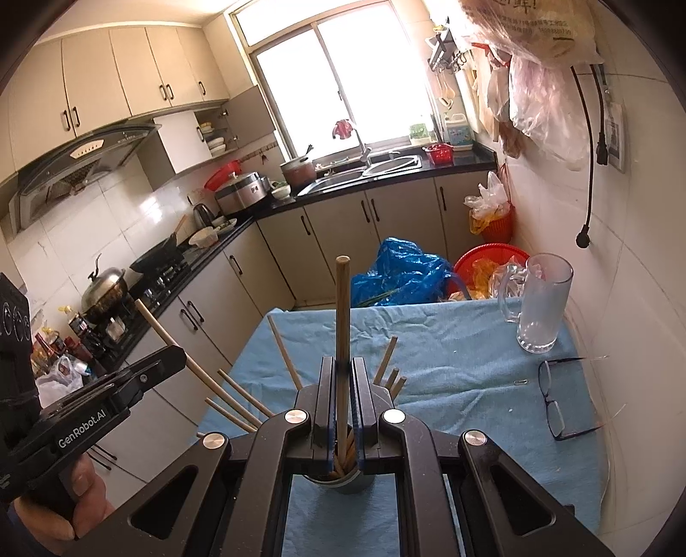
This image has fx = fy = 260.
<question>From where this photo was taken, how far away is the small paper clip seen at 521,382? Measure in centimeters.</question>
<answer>32.0</answer>
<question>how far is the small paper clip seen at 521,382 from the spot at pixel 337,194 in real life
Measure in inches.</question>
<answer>49.1</answer>
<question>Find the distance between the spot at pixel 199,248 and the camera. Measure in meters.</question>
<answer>1.357</answer>
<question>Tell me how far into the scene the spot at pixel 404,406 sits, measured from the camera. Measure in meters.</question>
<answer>0.371</answer>
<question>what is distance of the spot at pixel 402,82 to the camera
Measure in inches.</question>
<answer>50.6</answer>
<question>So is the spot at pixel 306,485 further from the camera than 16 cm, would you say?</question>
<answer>Yes</answer>
